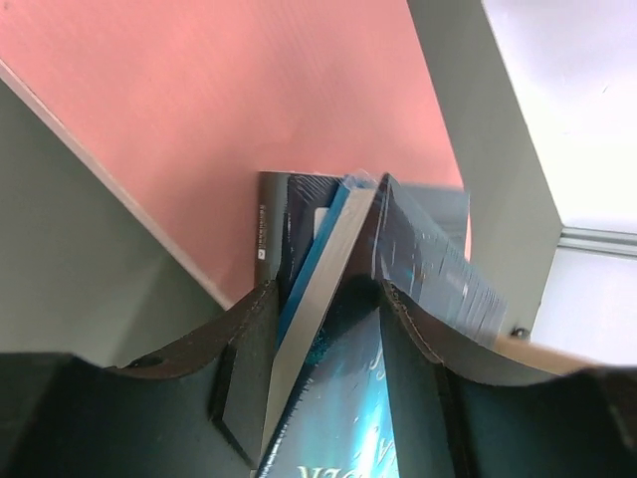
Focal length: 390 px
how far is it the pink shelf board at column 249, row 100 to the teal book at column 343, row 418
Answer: Roughly 12.6 centimeters
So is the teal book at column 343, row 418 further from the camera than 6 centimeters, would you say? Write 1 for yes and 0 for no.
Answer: 1
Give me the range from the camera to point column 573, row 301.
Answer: Roughly 59.1 centimeters
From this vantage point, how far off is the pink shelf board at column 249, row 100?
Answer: Roughly 15.3 centimeters
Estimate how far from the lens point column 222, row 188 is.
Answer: Roughly 14.8 centimeters
